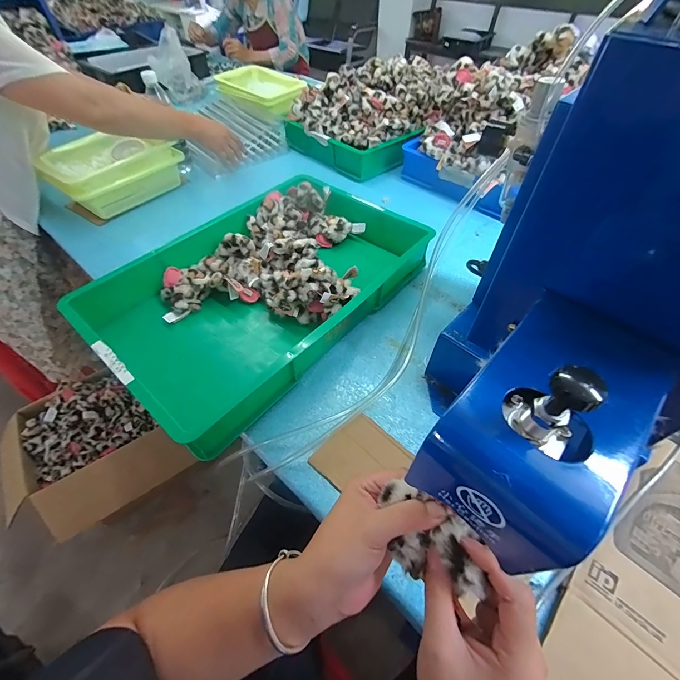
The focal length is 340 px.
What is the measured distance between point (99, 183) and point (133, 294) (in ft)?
1.156

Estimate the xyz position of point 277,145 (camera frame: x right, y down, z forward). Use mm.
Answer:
(-196, -610, 1056)

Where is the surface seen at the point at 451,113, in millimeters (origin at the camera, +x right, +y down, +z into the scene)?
(283, -576, 855)

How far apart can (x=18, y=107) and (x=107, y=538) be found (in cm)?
119.2

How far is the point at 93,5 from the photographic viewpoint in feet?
5.968

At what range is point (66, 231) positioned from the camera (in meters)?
0.860

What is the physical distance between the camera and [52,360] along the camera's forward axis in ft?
3.350

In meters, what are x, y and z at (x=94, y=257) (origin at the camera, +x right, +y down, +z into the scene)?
(-0.627, -0.211, 0.859)

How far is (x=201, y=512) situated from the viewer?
3.838 ft

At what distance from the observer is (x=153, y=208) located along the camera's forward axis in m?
0.887

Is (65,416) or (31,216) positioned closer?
(31,216)

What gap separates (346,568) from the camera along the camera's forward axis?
9.56 inches

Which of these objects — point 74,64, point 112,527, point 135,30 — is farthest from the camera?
point 135,30

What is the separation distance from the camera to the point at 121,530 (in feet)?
3.625

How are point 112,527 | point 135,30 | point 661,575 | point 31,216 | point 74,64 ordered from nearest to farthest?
point 661,575 → point 31,216 → point 112,527 → point 74,64 → point 135,30

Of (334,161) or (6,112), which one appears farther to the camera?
(334,161)

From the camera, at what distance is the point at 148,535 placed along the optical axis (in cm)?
112.5

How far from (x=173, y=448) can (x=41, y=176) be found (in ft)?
2.464

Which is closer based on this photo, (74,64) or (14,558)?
(14,558)

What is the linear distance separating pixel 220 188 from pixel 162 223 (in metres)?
0.190

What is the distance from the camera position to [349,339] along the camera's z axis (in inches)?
22.87

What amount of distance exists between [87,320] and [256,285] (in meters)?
0.287

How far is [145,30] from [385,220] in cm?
227.8
